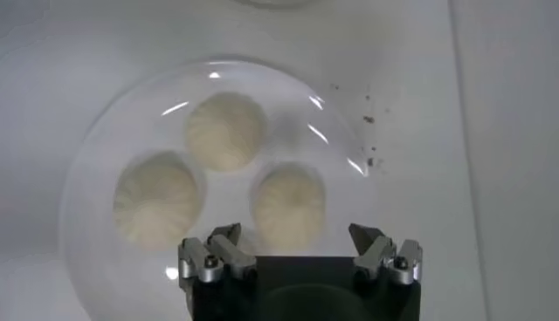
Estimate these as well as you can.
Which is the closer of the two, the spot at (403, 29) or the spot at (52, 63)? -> The spot at (52, 63)
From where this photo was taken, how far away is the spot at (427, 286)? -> Approximately 35.7 cm
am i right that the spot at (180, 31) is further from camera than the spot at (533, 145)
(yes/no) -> No
